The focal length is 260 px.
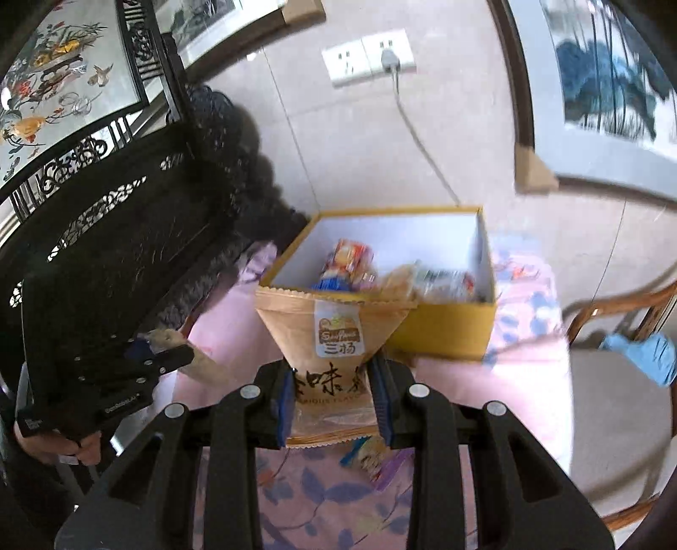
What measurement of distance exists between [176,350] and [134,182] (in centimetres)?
42.5

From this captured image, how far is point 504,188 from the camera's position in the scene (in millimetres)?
421

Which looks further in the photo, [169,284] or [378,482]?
[169,284]

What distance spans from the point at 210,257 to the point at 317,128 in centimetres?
38.5

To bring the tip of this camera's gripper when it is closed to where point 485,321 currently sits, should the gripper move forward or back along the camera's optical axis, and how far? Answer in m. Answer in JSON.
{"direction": "forward", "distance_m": 0.116}

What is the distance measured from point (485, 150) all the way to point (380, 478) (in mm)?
545

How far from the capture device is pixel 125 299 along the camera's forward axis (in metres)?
0.38

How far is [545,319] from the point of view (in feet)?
1.00

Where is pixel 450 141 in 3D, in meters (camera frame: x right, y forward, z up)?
(0.218, 0.410, 0.259)

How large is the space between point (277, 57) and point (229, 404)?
1.998ft

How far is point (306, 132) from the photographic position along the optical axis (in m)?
0.51

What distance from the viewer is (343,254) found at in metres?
0.48

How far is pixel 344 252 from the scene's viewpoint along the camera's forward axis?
19.07 inches

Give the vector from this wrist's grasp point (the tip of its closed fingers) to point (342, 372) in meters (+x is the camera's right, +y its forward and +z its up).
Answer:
(0.001, -0.034, 0.000)

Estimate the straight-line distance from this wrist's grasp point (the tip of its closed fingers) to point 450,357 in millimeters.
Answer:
251

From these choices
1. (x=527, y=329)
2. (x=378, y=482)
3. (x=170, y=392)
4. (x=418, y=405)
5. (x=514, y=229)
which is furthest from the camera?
(x=514, y=229)

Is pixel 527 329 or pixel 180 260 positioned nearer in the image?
pixel 527 329

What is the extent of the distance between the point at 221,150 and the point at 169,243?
0.25m

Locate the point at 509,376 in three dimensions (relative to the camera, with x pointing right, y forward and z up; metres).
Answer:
(0.227, 0.266, -0.129)

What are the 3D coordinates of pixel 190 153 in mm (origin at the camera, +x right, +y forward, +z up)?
(-348, 501, 298)

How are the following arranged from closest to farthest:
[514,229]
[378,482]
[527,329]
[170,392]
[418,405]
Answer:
[418,405], [378,482], [527,329], [170,392], [514,229]

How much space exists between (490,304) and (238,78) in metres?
0.67

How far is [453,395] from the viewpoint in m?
0.28

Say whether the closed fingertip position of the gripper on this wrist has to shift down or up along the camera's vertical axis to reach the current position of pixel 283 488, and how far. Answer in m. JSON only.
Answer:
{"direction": "down", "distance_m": 0.228}

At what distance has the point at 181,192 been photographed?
19.59 inches

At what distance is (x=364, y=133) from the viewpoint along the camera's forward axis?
1.529 feet
